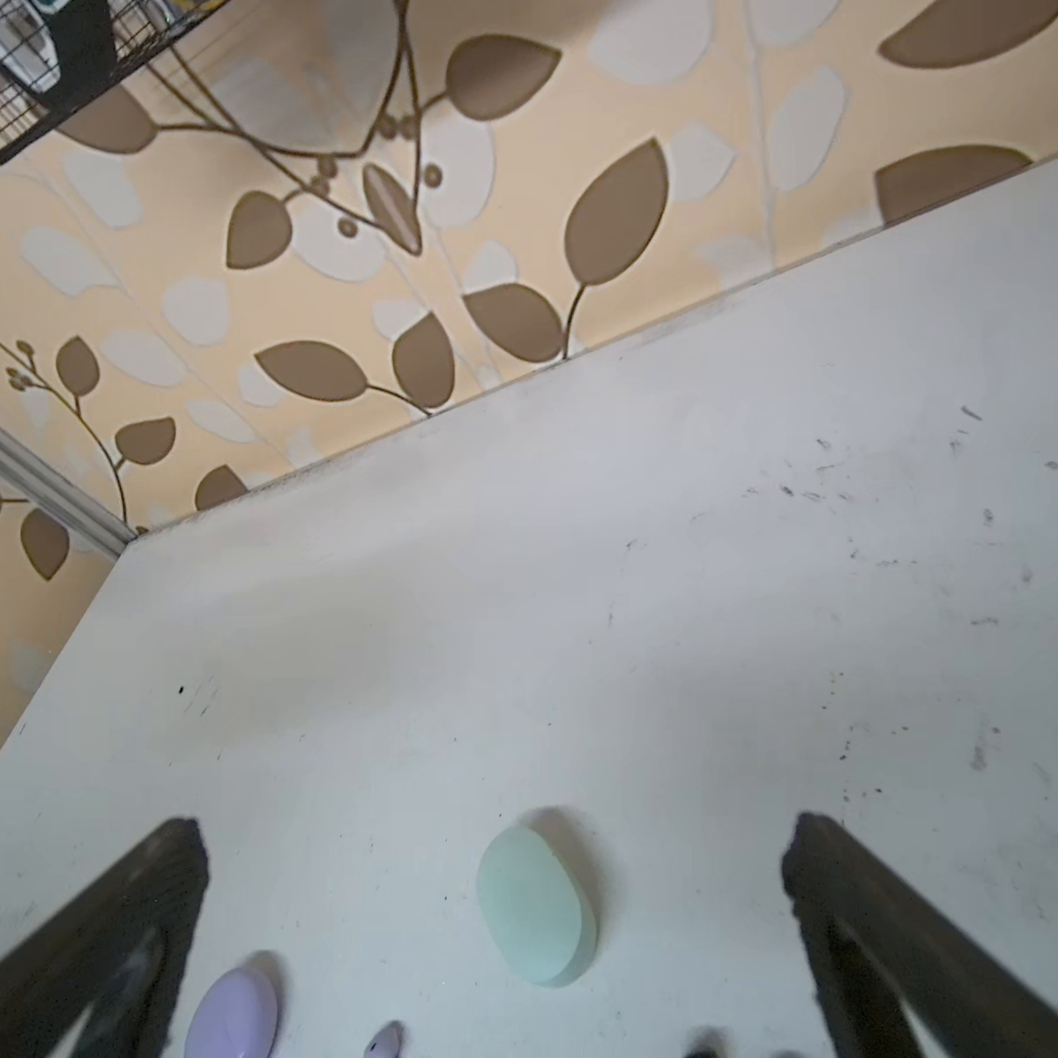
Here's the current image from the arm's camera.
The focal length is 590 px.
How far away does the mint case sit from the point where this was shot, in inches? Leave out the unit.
10.0
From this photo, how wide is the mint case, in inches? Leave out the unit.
1.8
